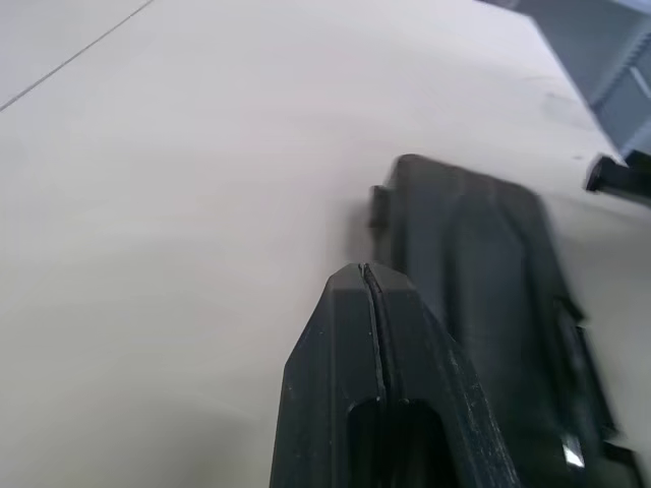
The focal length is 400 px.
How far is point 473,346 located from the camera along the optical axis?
0.132 metres

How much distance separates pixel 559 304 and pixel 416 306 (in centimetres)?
11.2

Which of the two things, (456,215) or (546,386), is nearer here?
(546,386)

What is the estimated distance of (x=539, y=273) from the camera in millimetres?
161

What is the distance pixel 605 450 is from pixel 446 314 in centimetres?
6.1

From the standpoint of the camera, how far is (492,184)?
188 mm

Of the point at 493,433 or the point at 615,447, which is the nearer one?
the point at 493,433

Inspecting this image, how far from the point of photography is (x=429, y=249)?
14.9 centimetres

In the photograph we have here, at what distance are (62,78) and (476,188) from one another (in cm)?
21.1

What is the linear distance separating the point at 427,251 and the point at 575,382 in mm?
64

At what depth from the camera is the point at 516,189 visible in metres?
0.192

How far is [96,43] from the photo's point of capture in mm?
229

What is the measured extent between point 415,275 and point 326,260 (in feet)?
0.123

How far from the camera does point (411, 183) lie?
16.9 cm

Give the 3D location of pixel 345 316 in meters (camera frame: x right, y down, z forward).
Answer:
(0.003, 0.012, 0.069)

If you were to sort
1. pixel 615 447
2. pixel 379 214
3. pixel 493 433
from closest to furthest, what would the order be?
pixel 493 433, pixel 615 447, pixel 379 214

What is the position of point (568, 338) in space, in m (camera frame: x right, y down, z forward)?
(0.087, 0.033, 0.143)

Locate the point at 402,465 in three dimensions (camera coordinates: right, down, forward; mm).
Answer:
(12, 33, 60)

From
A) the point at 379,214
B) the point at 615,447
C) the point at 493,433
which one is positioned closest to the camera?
the point at 493,433

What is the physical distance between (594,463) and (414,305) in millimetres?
95

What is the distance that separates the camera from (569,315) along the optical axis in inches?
5.96

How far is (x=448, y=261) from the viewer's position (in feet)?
0.489
